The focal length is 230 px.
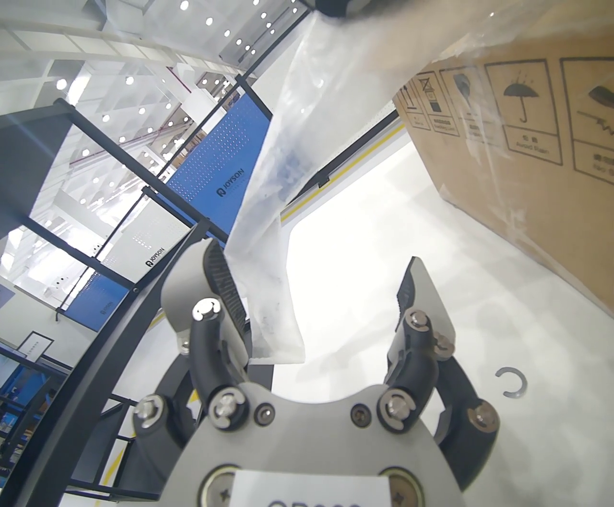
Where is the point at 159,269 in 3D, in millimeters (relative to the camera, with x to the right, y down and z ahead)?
(-419, 41, 607)

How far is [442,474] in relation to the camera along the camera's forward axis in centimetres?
4.7

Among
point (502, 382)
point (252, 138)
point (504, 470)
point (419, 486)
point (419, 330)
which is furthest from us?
point (252, 138)

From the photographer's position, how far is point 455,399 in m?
0.071

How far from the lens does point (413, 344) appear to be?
0.079m

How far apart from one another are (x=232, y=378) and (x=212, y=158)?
8.250 feet

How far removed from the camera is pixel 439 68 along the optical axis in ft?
0.412

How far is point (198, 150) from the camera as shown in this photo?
7.011 feet

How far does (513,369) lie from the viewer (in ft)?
0.464

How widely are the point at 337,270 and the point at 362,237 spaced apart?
6.2 cm

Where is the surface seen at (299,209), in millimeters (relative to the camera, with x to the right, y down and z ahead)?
(-140, -462, 2368)

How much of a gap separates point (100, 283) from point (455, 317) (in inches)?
154.17

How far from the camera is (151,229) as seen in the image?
100.02 inches

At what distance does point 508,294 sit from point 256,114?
232.5cm

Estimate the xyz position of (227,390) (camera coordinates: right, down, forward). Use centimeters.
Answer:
(-2.3, 3.7, 6.0)

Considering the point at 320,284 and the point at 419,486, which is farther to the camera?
the point at 320,284

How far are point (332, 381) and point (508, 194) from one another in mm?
213

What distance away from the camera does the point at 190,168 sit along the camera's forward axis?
222.0 centimetres

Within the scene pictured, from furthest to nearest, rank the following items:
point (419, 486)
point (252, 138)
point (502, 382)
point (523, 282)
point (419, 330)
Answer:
1. point (252, 138)
2. point (523, 282)
3. point (502, 382)
4. point (419, 330)
5. point (419, 486)

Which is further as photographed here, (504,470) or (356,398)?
(504,470)

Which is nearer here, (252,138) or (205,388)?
(205,388)

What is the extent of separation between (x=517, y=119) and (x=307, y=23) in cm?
230.6

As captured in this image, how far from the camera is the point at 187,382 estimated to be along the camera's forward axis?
0.079m
